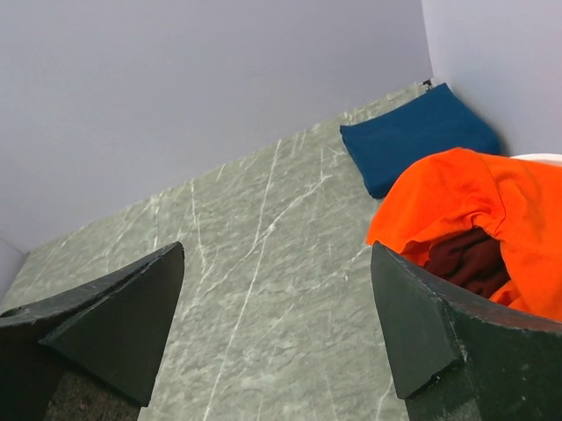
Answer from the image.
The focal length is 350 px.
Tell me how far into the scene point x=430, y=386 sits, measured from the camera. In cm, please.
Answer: 8.6 cm.
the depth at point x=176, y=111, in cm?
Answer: 75.2 cm.
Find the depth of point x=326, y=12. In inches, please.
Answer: 25.4 in.
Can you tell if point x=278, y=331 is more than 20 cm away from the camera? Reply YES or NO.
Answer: YES.
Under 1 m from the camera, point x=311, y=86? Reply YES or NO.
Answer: YES.
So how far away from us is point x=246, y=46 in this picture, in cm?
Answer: 67.4 cm.
